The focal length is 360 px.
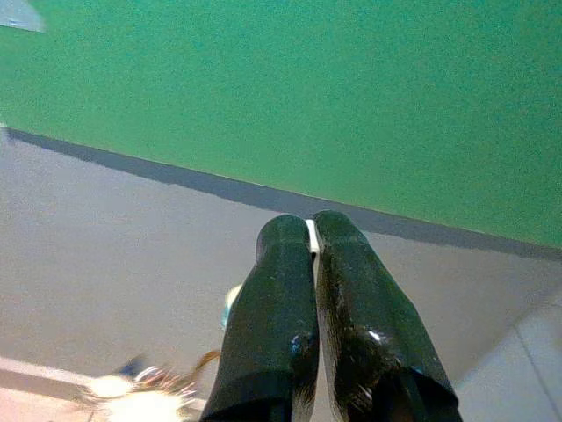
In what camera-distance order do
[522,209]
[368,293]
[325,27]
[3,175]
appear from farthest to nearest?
[3,175], [522,209], [325,27], [368,293]

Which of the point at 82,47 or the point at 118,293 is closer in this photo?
the point at 82,47

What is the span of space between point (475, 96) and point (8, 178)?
0.45m

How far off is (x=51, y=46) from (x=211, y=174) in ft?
0.52

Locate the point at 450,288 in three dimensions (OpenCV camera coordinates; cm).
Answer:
(17.5, 8.2, 36.7)

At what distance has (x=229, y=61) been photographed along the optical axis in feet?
0.85

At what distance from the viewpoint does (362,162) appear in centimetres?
29.2

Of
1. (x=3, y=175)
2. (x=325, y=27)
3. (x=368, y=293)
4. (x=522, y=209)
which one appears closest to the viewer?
(x=368, y=293)

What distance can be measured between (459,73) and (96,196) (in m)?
0.35

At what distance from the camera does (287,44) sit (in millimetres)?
245

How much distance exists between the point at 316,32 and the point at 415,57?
0.07 meters

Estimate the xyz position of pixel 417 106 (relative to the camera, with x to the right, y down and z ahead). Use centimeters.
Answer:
(9.9, -7.4, 25.6)

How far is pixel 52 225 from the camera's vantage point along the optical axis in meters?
0.41

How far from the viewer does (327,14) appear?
0.23 metres

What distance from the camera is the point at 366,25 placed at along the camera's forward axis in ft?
0.75

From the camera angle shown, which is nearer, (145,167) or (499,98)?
(499,98)

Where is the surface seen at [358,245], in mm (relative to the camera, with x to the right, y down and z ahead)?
(16, 8, 75)

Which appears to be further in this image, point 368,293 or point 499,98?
point 499,98

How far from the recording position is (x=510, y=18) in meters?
0.21

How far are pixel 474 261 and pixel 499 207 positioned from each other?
67mm

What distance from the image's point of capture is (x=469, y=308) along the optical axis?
14.95 inches

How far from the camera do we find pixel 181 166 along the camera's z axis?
32.4cm
